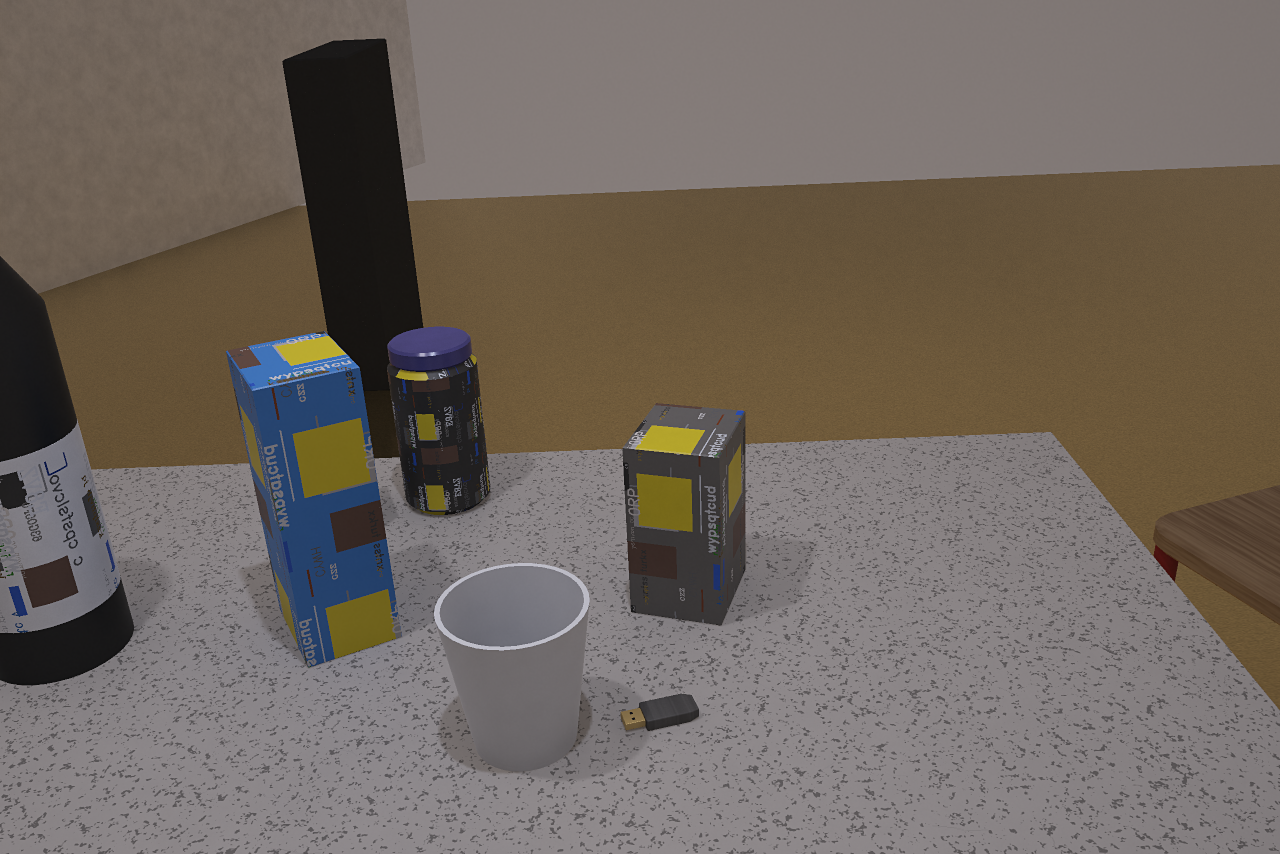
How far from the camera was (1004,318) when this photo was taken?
11.009 feet

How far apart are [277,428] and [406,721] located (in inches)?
7.43

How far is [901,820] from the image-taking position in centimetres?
56.7

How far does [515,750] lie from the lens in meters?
0.603

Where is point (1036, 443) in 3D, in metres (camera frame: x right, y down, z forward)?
(0.345, 0.014, 0.959)

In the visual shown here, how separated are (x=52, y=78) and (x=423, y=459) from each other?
12.697 ft

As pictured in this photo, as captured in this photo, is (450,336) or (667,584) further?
(450,336)

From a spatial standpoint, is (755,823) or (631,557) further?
(631,557)

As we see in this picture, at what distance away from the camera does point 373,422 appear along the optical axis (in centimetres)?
283.4

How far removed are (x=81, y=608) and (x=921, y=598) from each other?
54.8 centimetres

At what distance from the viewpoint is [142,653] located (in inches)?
28.69

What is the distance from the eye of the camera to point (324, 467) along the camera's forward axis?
2.179 ft

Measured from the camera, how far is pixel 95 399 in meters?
3.057

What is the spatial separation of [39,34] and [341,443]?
4010mm

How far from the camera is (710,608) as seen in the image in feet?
2.384

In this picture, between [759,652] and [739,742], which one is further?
[759,652]

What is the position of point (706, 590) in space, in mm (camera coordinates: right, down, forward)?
(43, 107, 722)
